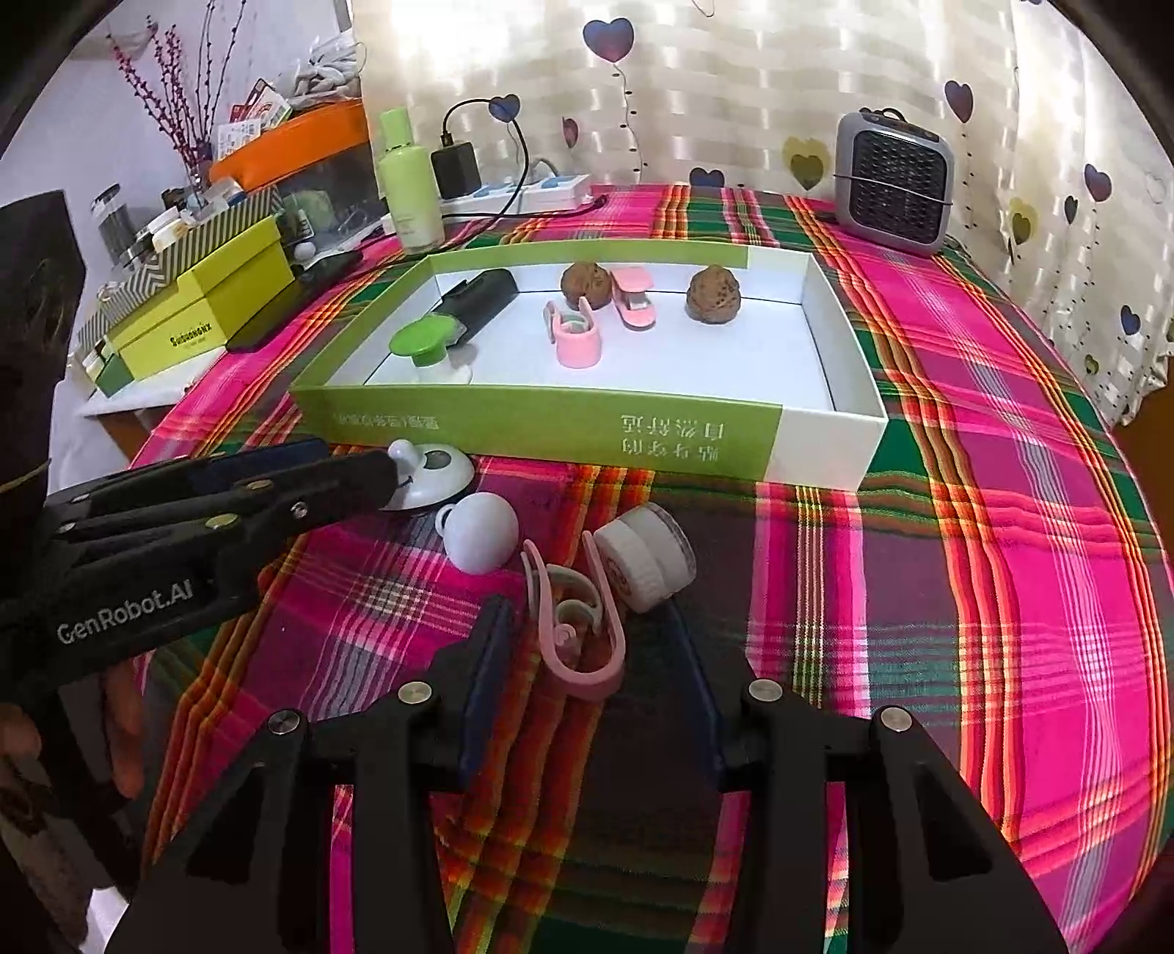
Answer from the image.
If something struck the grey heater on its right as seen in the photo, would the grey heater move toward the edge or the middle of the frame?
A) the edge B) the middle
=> B
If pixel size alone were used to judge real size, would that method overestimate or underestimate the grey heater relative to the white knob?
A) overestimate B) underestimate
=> B
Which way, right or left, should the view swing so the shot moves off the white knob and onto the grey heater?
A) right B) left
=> A
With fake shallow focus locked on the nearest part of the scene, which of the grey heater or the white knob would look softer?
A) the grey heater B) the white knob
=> A
